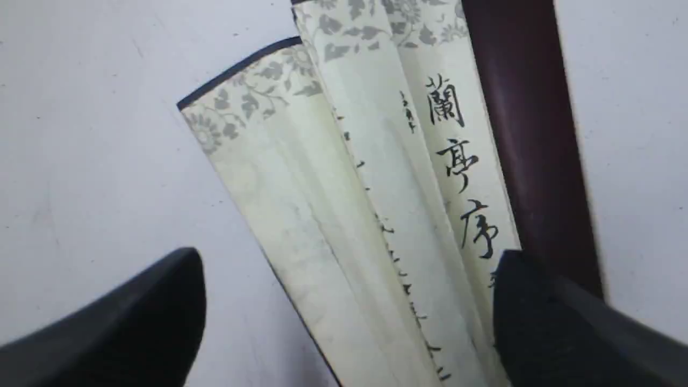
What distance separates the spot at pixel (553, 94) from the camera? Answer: 16.5cm
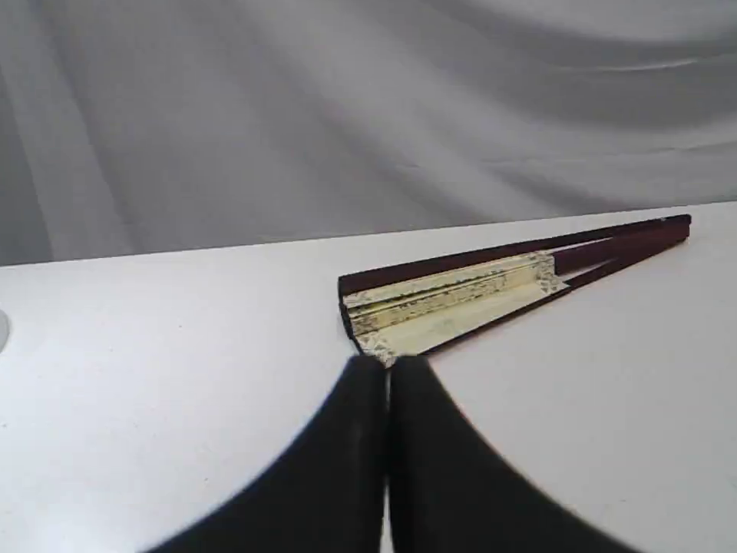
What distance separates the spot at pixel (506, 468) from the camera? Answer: 8.2cm
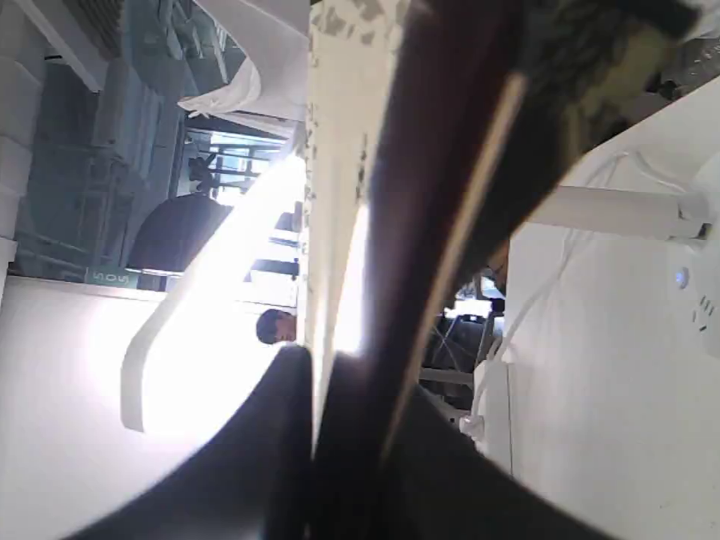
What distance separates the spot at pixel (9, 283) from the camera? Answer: 410.4cm
